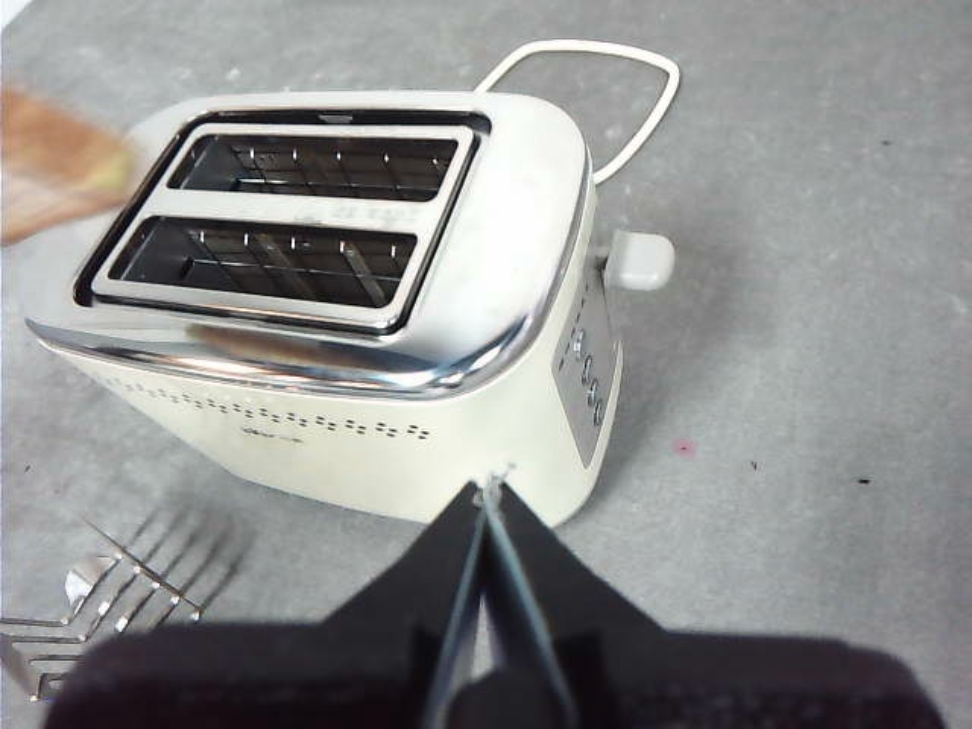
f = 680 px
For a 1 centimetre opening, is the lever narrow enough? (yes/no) No.
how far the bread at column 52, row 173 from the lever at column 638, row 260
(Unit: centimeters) 22.1 centimetres.
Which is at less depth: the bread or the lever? The bread.
